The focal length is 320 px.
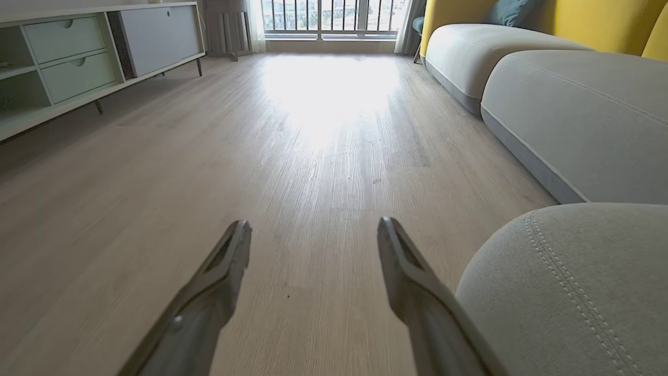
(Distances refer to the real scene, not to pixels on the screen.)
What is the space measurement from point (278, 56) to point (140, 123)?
1.949m

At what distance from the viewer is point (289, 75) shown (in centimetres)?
245.8

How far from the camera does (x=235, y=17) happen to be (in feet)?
9.828

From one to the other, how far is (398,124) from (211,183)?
3.002 ft

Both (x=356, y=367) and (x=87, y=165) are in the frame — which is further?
(x=87, y=165)

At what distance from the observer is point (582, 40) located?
5.360 ft

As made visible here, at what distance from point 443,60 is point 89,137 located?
2.021 meters

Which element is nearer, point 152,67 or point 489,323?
point 489,323

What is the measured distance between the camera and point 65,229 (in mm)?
819

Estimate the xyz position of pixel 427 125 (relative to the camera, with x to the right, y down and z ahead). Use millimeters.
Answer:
(441, -298, 1536)

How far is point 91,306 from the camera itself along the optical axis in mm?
621

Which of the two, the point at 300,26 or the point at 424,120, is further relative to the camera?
the point at 300,26

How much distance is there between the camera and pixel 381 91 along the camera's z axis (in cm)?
205.1

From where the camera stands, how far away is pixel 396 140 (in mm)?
1380

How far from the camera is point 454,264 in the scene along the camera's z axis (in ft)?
2.516

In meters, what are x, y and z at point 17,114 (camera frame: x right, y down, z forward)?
(-1.176, -0.273, 1.062)

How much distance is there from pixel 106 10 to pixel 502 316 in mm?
1819
